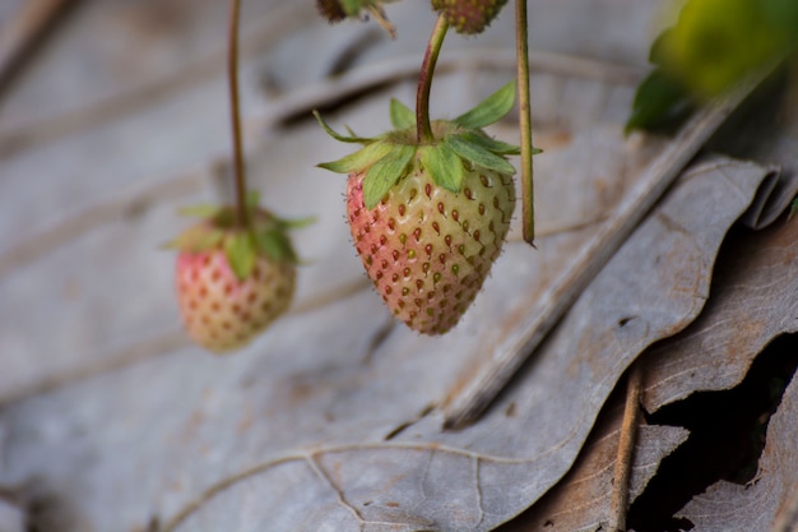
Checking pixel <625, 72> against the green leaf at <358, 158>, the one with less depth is the green leaf at <358, 158>.
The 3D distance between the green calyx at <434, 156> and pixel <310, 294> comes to 9.2 cm.
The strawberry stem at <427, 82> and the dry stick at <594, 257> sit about 4.0 cm from each other.
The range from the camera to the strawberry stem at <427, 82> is 19.0 cm.
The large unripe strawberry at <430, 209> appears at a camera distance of 19.6 cm.
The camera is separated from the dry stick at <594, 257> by 21.4 cm.
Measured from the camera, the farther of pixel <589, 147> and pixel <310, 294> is pixel <310, 294>.
